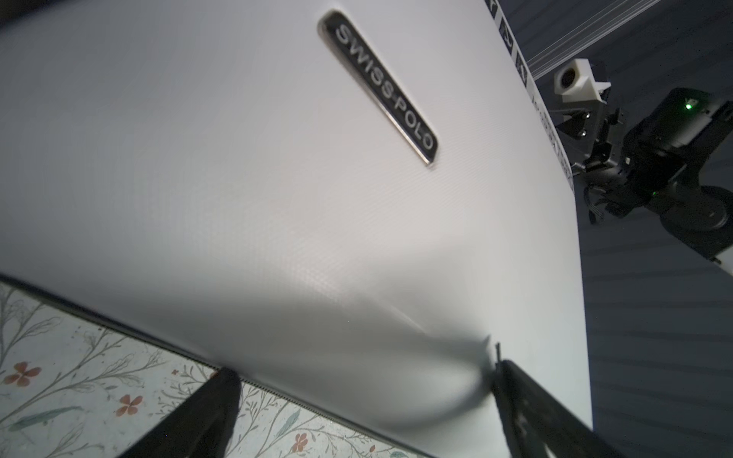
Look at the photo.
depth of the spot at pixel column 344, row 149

2.9 in

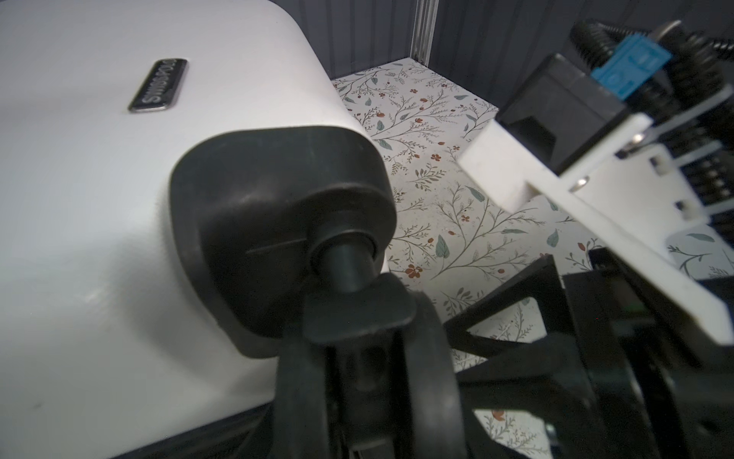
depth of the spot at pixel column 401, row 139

17.8 in

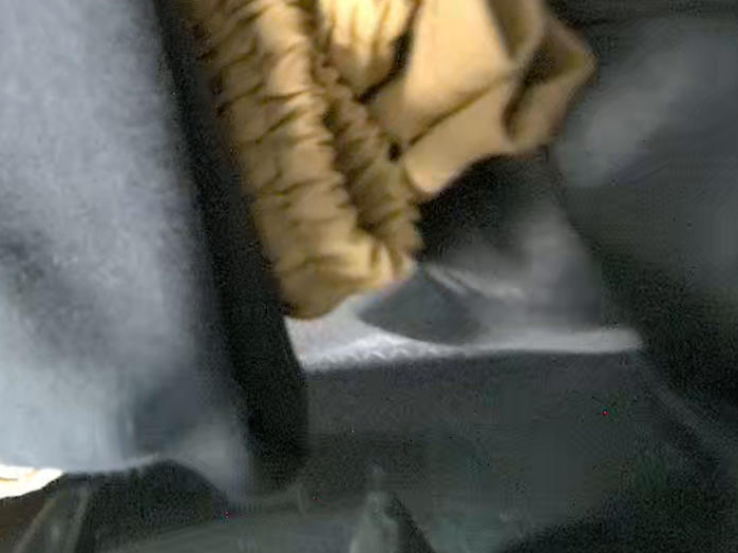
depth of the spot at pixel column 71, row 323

4.5 in

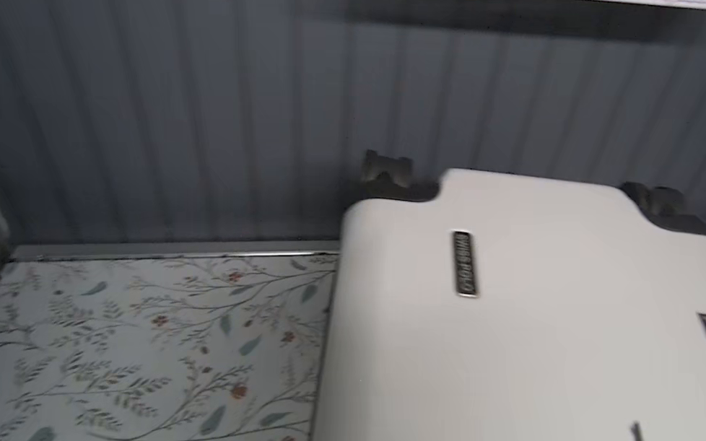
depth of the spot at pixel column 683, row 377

10.7 in

